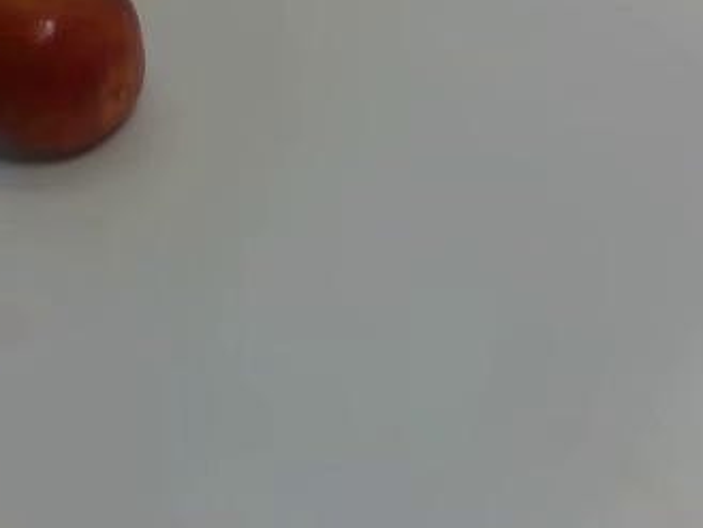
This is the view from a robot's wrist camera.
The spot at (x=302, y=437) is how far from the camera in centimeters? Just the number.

41.1

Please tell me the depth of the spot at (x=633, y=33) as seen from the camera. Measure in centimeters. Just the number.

53.3

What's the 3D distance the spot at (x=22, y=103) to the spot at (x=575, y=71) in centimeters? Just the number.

21.3

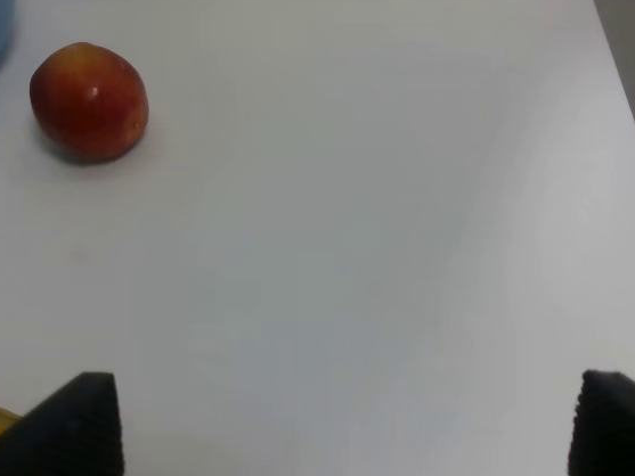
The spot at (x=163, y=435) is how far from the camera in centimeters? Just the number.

36.1

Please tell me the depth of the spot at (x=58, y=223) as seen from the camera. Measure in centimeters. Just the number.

45.8

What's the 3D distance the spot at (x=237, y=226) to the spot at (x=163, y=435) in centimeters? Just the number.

14.5

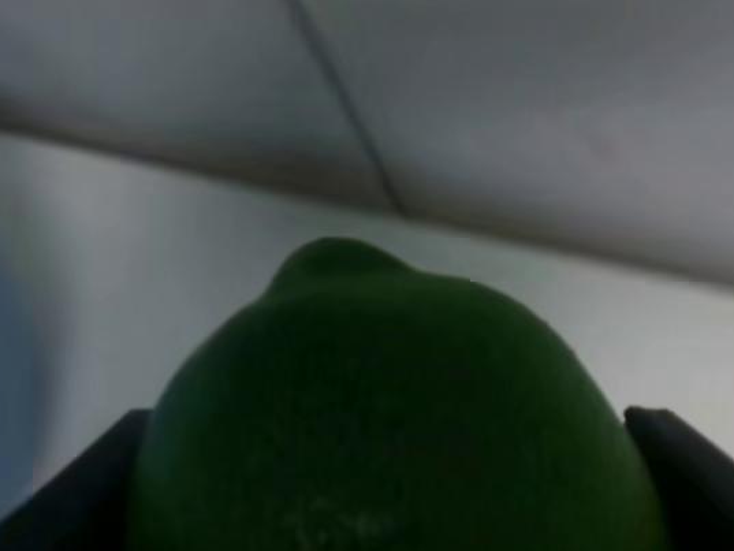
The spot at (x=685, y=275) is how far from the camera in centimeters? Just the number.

24.5

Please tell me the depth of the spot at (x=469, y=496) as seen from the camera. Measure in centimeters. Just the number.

8.0

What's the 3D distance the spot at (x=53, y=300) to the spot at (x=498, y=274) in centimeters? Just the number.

15.0

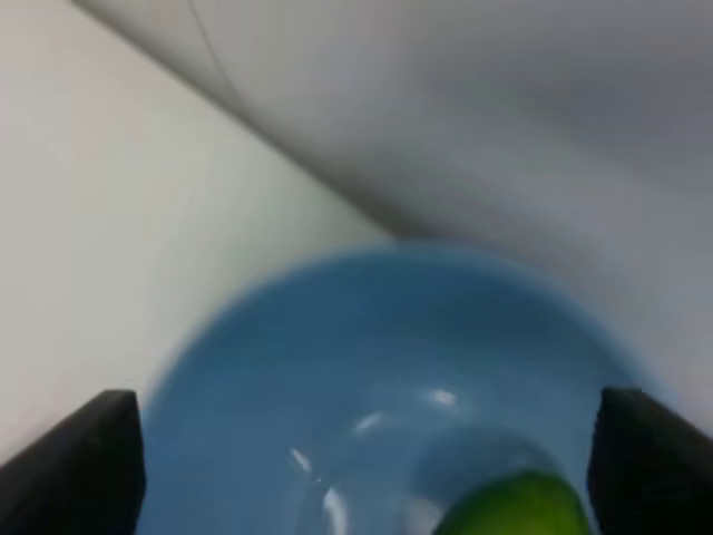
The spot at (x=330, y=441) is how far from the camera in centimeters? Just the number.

32.2

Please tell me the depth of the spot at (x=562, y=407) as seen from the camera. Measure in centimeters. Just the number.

30.6

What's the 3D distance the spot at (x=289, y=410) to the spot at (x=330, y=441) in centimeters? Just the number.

2.5

